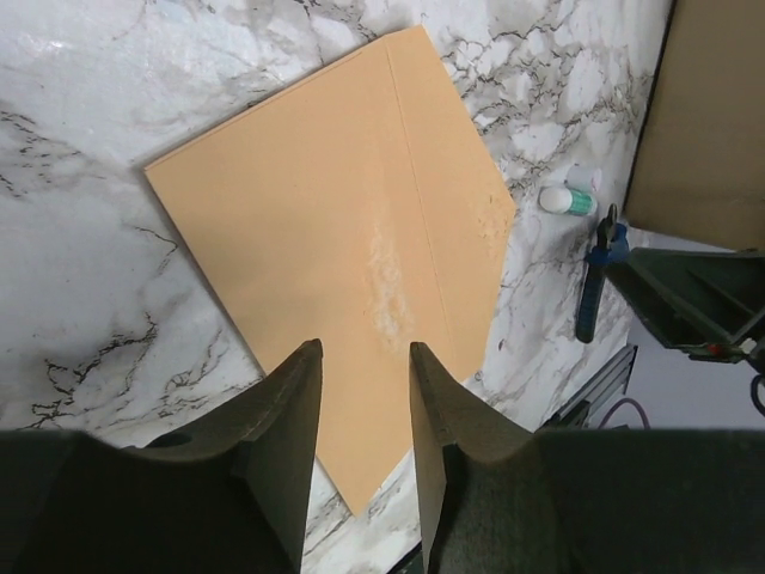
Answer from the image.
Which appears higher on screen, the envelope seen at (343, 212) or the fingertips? the envelope seen at (343, 212)
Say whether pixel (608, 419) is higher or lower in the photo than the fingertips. lower
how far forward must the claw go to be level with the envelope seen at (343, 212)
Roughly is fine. roughly 7 centimetres
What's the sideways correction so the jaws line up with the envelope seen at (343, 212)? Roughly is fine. 1 centimetre left
